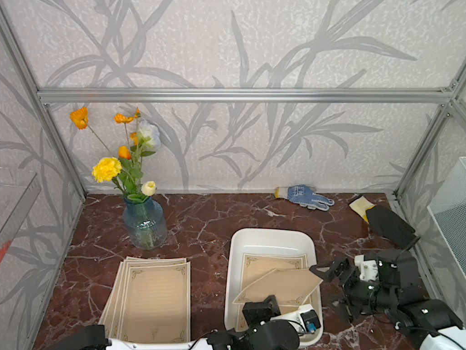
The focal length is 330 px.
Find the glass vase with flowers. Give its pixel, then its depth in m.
(146, 224), 0.997 m
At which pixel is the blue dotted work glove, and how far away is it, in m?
(298, 194), 1.203 m
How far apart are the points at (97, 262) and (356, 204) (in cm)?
89.9
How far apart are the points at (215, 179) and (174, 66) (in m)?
0.428
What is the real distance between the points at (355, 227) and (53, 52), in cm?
104.8
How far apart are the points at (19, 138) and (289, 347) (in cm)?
88.2
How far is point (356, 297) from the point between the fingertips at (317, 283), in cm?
11.6
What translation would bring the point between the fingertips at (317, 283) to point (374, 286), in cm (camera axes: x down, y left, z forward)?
-1.6, -8.1, -11.9
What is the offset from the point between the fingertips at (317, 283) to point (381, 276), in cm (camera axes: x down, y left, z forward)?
-4.2, -7.9, -15.6
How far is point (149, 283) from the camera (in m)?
0.994
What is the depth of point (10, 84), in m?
0.874
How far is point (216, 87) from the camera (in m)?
0.965
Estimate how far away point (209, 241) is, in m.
1.100
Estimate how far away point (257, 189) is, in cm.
127.5
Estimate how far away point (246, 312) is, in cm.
69.1
